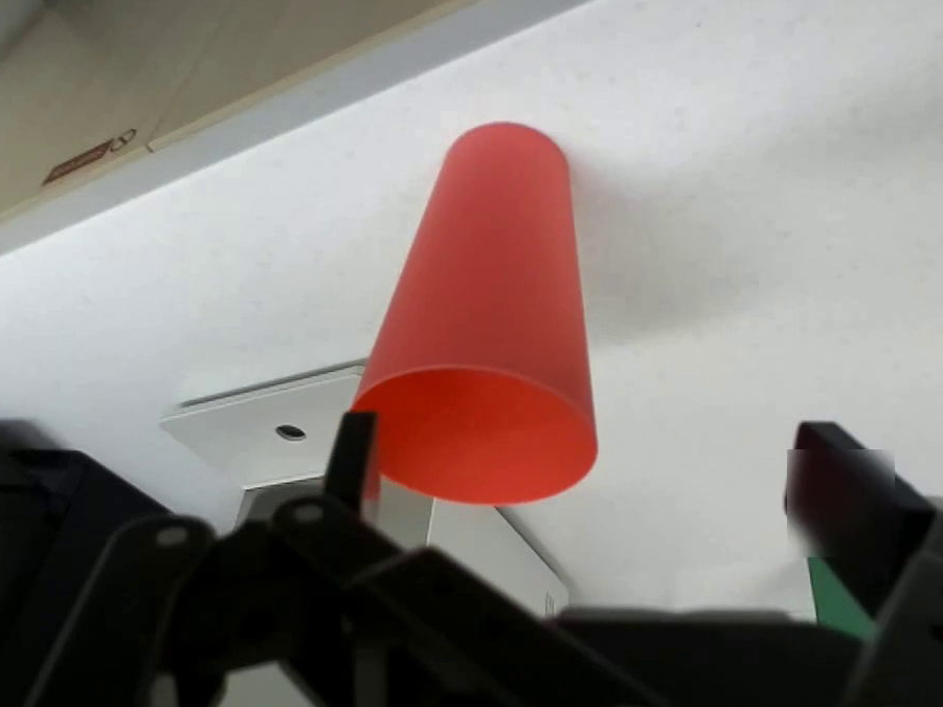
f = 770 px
- Planning a pinch grasp on the red tapered cup: how wide is it, in centimeters?
- The real-world width of the red tapered cup is close to 7.2 centimeters.
- Along its longest axis, how long is the red tapered cup, in centimeters?
- Physically, the red tapered cup is about 15.2 centimeters in length.
